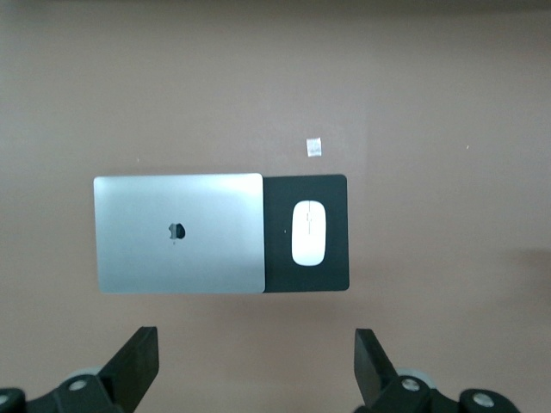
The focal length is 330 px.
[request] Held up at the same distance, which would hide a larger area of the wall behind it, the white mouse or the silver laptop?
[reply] the silver laptop
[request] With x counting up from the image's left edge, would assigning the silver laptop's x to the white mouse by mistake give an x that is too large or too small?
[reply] too small
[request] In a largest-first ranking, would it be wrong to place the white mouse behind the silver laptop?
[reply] no
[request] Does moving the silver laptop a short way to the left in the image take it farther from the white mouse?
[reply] yes
